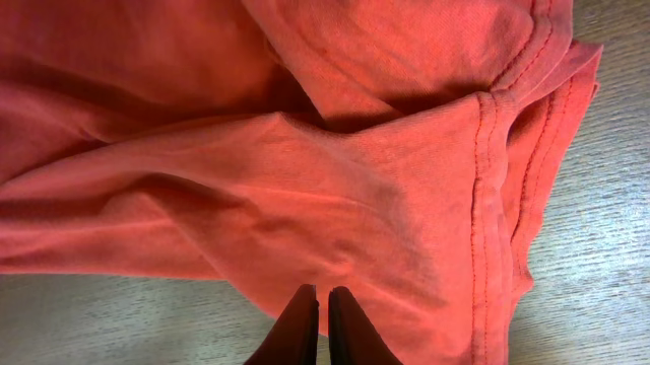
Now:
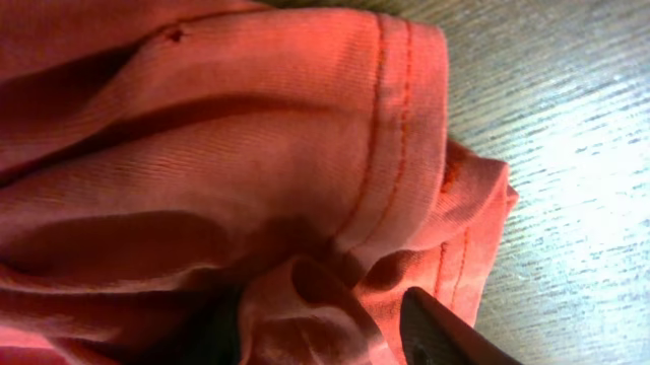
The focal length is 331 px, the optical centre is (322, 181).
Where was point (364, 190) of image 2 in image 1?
[516, 57]
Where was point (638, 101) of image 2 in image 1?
out of view
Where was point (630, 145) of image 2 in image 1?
out of view
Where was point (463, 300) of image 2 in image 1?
[552, 166]
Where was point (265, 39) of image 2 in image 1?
out of view
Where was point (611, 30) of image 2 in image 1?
out of view
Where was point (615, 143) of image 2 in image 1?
out of view
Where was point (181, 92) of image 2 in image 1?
out of view
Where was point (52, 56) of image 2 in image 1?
out of view
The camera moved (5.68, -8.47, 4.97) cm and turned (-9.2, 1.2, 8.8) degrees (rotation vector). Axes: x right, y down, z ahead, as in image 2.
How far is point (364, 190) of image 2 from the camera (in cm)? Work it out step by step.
Same point in image 1: (516, 57)
Lens distortion: small
With the camera's turn undone = (516, 57) rotated by (9.2, -1.2, -8.8) degrees = (496, -37)
Shift in y = -37 − 190 = -227 px
Pixels from centre = -37 − 181 = -218 px
Depth = (focal length × move down − pixels from centre × move ahead) ÷ shift = (331 × (-8.47) − (-218) × 4.97) ÷ (-227) = (-2803.57 − (-1083.46)) ÷ (-227) = -1720.11 ÷ (-227) = 7.6 cm
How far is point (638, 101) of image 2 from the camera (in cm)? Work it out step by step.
Same point in image 1: out of view, so can't triangulate
Depth ≈ 8.3 cm
